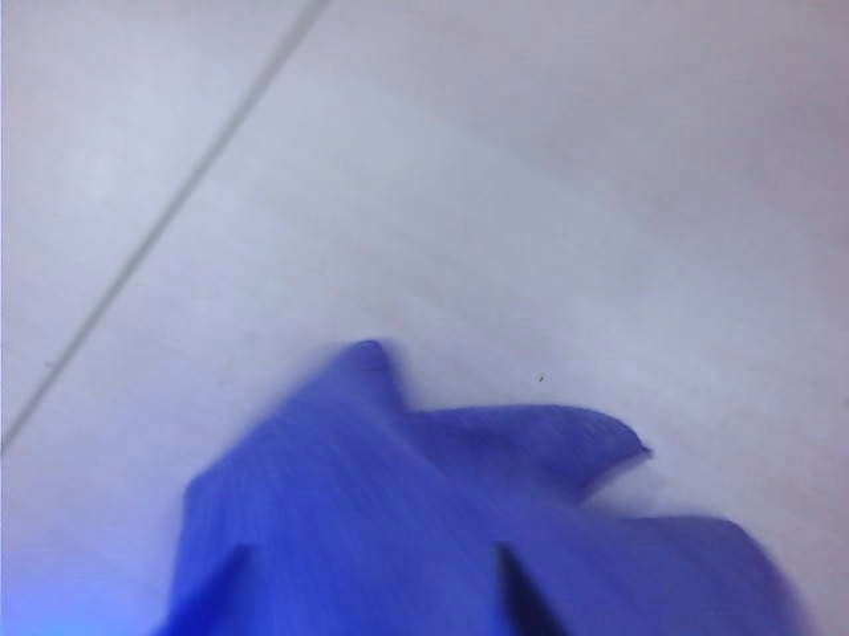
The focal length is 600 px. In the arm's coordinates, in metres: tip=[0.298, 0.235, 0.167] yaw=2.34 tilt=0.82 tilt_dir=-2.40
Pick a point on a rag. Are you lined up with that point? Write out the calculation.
Rag: at (438, 531)
Going straight down, the gripper lands at: (401, 512)
Offset right in the picture ≈ 0.013 m
Offset up in the picture ≈ -0.005 m
Picture right, in the arm's axes = (cos(yaw), sin(yaw)) = (cos(2.34), sin(2.34)) = (-0.696, 0.718)
Picture up, in the arm's axes = (-sin(yaw), cos(yaw)) = (-0.718, -0.696)
Move = offset right × picture right + offset up × picture up = 0.013 × (-0.696, 0.718) + (-0.005) × (-0.718, -0.696) = (-0.005, 0.013) m
Goal = tip + move = (0.298, 0.235) + (-0.005, 0.013) = (0.293, 0.248) m
Length of the move = √((-0.005)² + 0.013²) = 0.014 m
Lined up (within 0.02 m)? 0.014 < 0.02, so yes
